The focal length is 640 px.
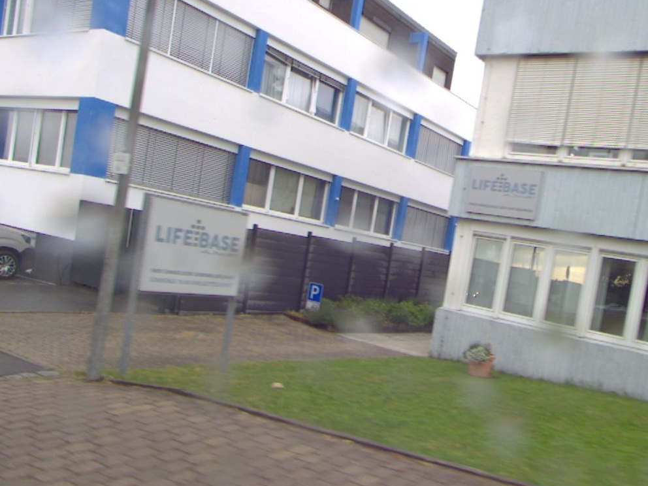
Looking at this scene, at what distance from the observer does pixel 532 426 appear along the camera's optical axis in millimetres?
7127

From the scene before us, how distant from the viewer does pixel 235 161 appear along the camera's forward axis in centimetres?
1916

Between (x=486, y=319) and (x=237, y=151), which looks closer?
(x=486, y=319)

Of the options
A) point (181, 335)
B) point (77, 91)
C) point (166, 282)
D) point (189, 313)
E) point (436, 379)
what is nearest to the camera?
point (166, 282)

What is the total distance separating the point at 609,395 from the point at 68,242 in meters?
12.3

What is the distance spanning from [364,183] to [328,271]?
298 inches

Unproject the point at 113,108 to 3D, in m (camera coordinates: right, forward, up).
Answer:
(-4.82, 15.89, 2.98)

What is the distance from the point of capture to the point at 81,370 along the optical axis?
7.65 metres

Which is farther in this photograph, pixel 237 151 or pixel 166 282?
pixel 237 151

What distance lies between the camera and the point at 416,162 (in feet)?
85.4

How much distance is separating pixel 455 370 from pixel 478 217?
3.13 m

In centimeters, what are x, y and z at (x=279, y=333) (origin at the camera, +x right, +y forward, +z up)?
(-88, 1312, -178)

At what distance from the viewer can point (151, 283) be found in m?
7.30

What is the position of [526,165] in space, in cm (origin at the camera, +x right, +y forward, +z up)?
(394, 1232, 144)

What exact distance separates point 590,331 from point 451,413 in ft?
17.1

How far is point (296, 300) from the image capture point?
1554 centimetres

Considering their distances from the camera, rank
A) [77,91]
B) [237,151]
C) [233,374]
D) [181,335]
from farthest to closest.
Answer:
[237,151] → [77,91] → [181,335] → [233,374]

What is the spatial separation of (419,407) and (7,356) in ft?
15.5

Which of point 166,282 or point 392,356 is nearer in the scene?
point 166,282

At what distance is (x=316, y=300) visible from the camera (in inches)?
597

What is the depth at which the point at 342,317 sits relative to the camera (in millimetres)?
14706

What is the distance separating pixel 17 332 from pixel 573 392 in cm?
858

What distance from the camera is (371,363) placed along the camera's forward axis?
10.9 m
